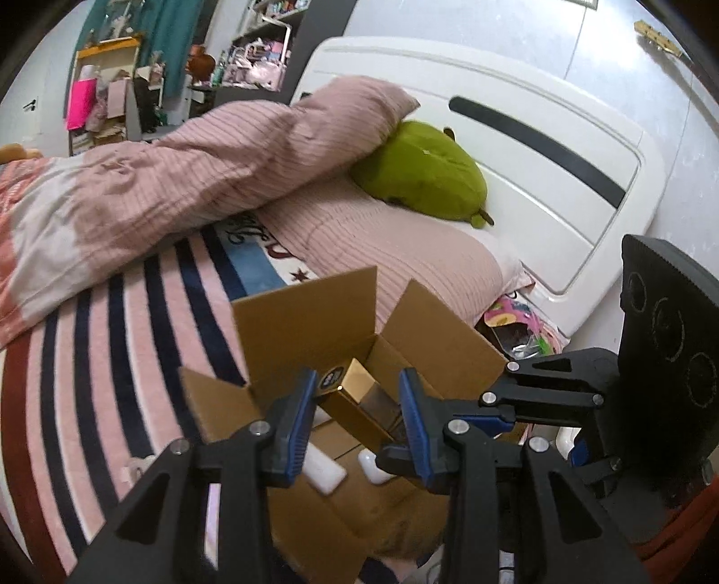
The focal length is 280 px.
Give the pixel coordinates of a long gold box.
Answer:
(355, 389)

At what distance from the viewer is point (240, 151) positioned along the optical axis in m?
0.360

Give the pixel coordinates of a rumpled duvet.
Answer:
(148, 189)

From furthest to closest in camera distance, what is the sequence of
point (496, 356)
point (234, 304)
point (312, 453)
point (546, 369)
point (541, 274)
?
point (541, 274), point (312, 453), point (496, 356), point (234, 304), point (546, 369)

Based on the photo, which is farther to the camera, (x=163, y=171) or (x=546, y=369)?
(x=163, y=171)

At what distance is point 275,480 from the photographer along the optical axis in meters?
0.063

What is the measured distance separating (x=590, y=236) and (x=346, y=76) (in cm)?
63.9

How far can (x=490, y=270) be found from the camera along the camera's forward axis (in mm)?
471

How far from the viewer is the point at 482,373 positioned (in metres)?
0.199

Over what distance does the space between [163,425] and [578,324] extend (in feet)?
2.584

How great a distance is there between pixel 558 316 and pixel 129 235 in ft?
2.846

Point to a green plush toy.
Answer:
(423, 175)

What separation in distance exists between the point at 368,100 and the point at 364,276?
17.14 inches

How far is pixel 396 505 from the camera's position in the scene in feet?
0.767

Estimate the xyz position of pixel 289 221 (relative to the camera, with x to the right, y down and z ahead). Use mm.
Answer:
(-134, -159, 508)

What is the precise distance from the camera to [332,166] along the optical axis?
502 mm

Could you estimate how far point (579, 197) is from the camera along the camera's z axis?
0.441 m

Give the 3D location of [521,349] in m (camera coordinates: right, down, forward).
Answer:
(0.294, 0.083, 0.432)

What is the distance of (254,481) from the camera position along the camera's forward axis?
0.180ft

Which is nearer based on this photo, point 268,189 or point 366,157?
point 268,189

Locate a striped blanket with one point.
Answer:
(113,342)

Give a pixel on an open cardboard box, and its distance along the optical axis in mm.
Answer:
(310, 324), 212 mm

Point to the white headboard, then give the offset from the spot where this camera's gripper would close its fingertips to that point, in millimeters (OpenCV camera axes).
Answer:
[539,171], offset (431, -349, 363)
